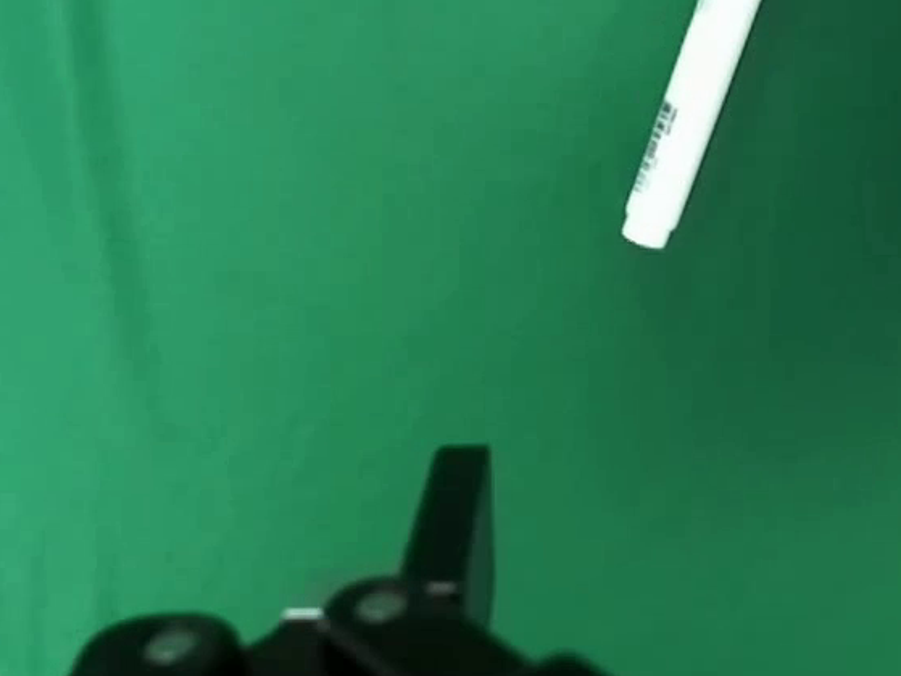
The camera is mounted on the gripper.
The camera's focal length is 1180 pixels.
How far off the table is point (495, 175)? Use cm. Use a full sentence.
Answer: Point (495, 175) is 0.0cm above the table.
